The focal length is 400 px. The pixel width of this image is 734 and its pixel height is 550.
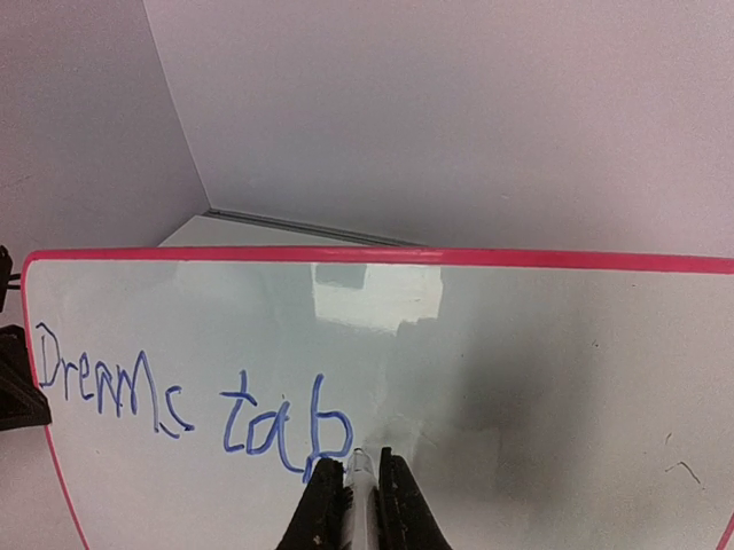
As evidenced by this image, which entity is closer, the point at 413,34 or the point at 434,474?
the point at 434,474

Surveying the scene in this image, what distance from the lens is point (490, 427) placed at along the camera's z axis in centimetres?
13.1

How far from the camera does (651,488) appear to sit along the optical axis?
0.370ft

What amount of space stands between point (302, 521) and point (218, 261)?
0.377 ft

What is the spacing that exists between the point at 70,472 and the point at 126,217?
0.544 m

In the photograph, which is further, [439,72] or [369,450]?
[439,72]

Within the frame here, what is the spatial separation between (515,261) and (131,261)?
16.7cm

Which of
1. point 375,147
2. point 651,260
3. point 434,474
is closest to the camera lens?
point 651,260

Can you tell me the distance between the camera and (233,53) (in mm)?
525

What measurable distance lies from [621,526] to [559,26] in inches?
16.41

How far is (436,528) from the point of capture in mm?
61

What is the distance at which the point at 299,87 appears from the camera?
0.517 m

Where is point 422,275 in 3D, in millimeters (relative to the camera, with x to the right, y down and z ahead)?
(22, 0, 135)

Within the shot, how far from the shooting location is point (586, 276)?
0.120 metres

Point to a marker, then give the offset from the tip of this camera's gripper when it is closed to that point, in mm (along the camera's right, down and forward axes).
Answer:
(361, 505), offset (-2, -1, -19)

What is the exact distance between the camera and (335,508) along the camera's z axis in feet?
0.235

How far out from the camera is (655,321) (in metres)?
0.112

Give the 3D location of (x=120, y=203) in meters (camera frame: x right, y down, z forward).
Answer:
(-0.431, -0.130, 0.622)
